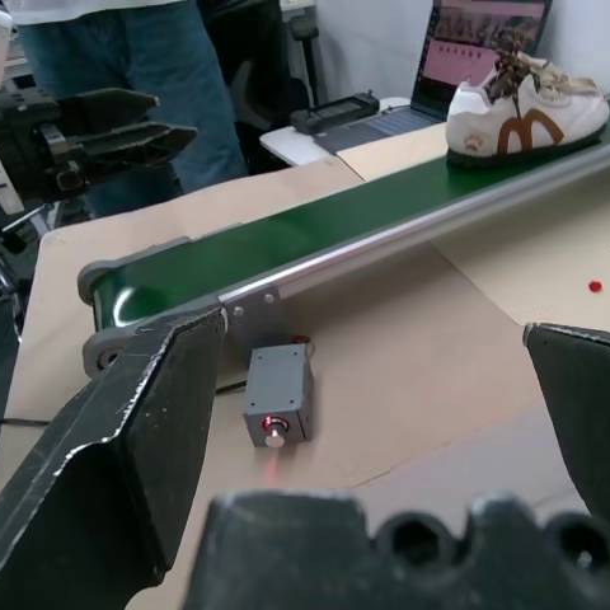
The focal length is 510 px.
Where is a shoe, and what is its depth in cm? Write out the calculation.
Location: (529, 113)
Endpoints: (448, 113), (597, 86)
Apparent size = √((597 − 448)² + (113 − 86)²) = 151 px
True size ≈ 13.6 cm
Depth = focal length × true size ÷ apparent size = 510 × 13.6 ÷ 151 = 45.9 cm
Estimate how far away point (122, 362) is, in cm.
7.1
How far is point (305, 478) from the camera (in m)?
0.30
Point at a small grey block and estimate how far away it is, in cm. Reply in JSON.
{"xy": [280, 375], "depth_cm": 32.6}
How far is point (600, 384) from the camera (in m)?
0.08
